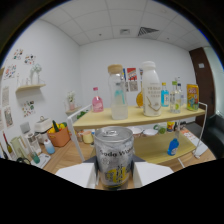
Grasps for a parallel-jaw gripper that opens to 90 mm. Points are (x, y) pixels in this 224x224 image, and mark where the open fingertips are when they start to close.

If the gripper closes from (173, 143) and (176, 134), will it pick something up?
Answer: Yes

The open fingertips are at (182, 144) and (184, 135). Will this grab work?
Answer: No

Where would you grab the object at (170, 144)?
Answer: [[170, 138], [181, 140]]

